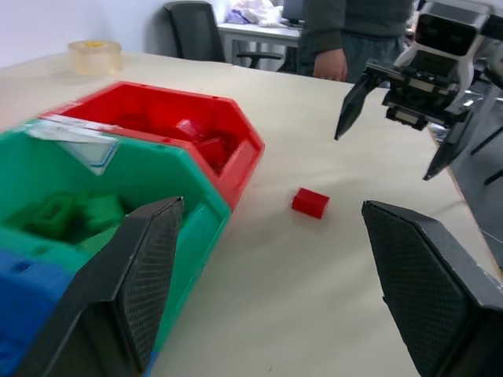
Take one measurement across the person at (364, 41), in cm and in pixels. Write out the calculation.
Physical size: about 30.8 cm
Edge pixels: (299, 41), (402, 41)
Size in the image = 402 - 299 = 103 px
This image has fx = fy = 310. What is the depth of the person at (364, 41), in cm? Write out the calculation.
Depth = focal length * physical size / size in the image = 310 * 30.8 / 103 = 92.7 cm
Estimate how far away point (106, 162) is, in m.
0.250
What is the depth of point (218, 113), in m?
0.342
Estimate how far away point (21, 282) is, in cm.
13.7
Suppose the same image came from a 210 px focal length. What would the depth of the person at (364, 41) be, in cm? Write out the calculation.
Depth = focal length * physical size / size in the image = 210 * 30.8 / 103 = 62.8 cm
